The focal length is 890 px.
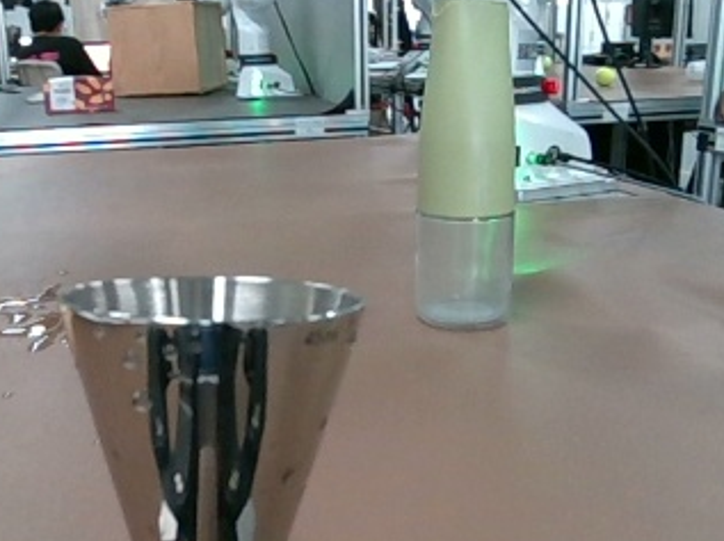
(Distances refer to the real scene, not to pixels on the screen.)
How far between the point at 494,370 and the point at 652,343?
123mm

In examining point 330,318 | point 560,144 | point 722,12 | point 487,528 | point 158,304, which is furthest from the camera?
point 722,12

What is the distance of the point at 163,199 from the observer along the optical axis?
4.007 feet

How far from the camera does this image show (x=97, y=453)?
0.46 m

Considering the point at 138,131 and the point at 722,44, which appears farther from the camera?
the point at 138,131

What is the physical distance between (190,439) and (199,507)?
11 millimetres

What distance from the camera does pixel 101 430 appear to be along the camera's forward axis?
121mm

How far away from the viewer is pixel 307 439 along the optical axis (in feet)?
0.40

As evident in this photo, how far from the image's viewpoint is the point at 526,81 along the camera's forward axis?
1156 mm

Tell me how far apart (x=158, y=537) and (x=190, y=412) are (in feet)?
0.07

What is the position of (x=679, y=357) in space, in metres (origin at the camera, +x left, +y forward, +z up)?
(-0.206, 0.601, -0.058)

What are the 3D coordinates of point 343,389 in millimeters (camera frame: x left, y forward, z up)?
(12, 549, -74)

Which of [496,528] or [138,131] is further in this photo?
[138,131]

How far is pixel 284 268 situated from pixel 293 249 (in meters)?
0.08

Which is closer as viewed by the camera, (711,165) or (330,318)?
(330,318)

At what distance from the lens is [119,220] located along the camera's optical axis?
42.53 inches

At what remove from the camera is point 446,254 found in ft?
2.15

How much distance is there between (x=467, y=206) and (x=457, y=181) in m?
0.02

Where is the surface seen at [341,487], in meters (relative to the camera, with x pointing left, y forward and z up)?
(0.011, 0.429, -0.106)

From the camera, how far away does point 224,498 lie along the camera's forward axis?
117mm

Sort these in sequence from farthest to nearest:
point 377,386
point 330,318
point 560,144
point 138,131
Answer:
1. point 138,131
2. point 560,144
3. point 377,386
4. point 330,318

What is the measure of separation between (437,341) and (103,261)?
395mm

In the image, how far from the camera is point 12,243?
37.70 inches
